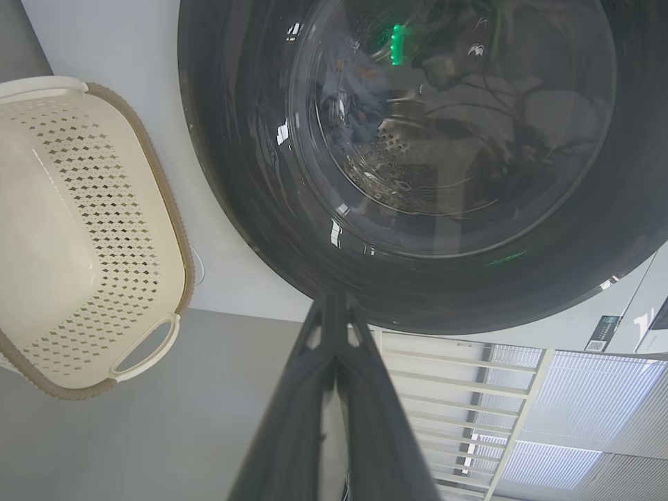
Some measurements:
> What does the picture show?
A dark robot gripper is in front of a washing machine's round door, with a perforated cream basket nearby.
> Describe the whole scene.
A front-loading washing machine with a round, dark-rimmed glass door fills much of the view, seen at a tilted angle. A cream plastic basket with small holes and a brown rim sits beside it. A dark gripper reaches in from the edge, and a pale rack and ribbed panels are visible in the background.
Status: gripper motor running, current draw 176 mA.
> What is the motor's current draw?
The motor's current draw is 176 mA.
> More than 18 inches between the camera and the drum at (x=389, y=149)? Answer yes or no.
No
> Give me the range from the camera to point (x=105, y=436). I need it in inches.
18.1 inches from the camera.
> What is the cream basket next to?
The washing machine.
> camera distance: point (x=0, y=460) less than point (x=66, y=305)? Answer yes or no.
Yes
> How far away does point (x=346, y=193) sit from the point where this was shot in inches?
I'd say 15.5 inches.
